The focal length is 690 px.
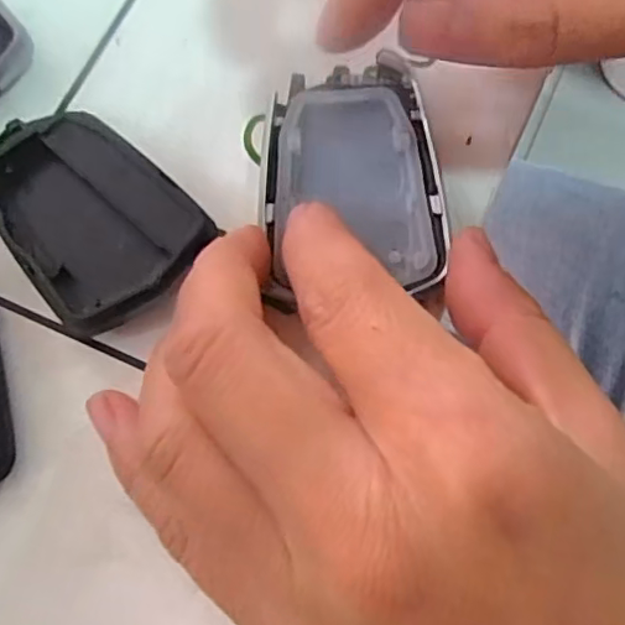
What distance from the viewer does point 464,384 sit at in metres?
0.102

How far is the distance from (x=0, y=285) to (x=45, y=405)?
0.031 metres

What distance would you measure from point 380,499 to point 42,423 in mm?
85

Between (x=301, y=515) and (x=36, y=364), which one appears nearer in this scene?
(x=301, y=515)

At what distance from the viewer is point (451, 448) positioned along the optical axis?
0.313ft

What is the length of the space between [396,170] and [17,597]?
123 mm

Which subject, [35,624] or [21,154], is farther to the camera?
[21,154]

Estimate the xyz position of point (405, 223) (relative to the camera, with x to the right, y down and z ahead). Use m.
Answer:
(0.021, -0.020, 0.159)

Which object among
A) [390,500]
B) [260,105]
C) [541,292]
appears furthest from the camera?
[541,292]

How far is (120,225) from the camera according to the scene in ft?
0.530

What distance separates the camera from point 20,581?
141 mm

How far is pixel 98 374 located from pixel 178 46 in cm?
8.5

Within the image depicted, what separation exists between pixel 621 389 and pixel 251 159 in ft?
0.936

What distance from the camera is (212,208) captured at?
6.59 inches

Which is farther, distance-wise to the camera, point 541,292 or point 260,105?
point 541,292

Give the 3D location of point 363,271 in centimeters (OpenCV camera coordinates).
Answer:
(0.9, -0.7, 12.1)

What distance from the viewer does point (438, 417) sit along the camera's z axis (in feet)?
0.323

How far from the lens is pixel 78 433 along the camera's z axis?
149 mm

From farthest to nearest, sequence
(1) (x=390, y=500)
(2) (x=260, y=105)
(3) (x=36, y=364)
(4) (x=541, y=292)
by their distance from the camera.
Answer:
(4) (x=541, y=292)
(2) (x=260, y=105)
(3) (x=36, y=364)
(1) (x=390, y=500)

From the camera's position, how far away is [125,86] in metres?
0.176

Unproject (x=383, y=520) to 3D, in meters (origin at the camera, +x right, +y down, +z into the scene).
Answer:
(0.010, 0.030, 0.098)

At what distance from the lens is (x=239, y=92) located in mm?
176

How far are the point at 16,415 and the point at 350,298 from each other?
0.082 m
